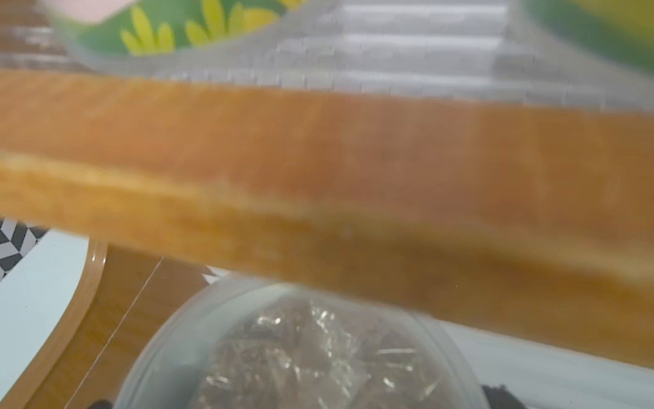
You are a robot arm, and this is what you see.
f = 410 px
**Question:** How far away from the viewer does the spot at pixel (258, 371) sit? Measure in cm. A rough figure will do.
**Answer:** 9

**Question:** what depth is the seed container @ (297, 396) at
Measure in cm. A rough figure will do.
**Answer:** 9

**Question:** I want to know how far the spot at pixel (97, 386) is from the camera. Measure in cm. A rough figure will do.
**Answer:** 17

